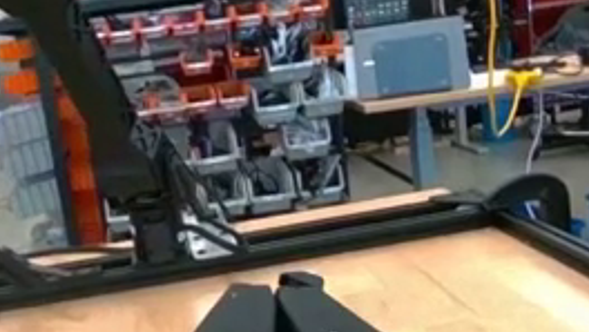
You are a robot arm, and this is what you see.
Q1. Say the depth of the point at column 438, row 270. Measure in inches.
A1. 27.3 inches

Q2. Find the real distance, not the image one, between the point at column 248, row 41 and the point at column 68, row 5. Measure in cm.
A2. 173.2 centimeters

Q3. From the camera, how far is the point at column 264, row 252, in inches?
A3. 29.4 inches

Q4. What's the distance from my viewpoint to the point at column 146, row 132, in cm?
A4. 70.9 centimeters

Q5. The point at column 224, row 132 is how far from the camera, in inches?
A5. 90.6 inches

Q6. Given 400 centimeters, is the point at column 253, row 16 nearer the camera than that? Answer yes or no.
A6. yes

